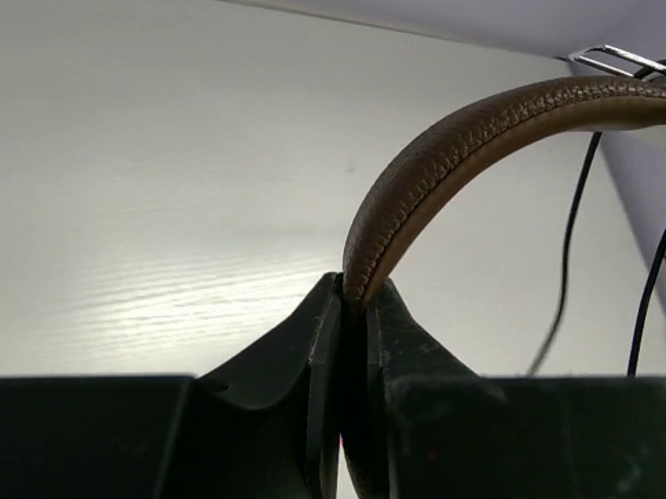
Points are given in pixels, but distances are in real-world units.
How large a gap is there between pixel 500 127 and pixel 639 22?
0.79 meters

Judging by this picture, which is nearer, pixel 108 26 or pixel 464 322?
pixel 108 26

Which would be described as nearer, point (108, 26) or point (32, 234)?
point (32, 234)

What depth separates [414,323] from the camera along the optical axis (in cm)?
10.5

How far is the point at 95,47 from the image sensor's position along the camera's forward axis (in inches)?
18.64

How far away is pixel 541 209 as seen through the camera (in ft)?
2.19

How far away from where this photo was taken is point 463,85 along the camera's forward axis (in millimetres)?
680

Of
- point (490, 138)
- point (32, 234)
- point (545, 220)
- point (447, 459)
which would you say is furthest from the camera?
point (545, 220)

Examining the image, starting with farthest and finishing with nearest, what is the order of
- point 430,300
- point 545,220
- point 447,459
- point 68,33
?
1. point 545,220
2. point 430,300
3. point 68,33
4. point 447,459

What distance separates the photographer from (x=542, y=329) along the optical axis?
1.970 feet

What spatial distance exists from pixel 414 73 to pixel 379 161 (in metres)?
0.15

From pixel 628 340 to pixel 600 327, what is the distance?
2.01 inches

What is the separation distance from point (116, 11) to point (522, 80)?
53.5 cm

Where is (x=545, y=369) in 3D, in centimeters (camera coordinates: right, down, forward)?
(23.6, 13.3, 58.3)

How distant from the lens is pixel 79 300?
1.326 feet

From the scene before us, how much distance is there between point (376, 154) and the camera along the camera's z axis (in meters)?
0.57

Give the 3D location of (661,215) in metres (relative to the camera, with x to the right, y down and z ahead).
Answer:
(0.469, -0.048, 0.727)

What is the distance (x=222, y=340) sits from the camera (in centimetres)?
44.0

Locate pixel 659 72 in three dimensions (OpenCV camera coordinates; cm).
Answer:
(8.5, -4.6, 13.0)

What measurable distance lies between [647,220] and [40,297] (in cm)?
75.2

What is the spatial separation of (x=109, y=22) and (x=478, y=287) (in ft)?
1.45

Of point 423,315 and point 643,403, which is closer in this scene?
point 643,403

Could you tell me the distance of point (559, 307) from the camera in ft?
2.05
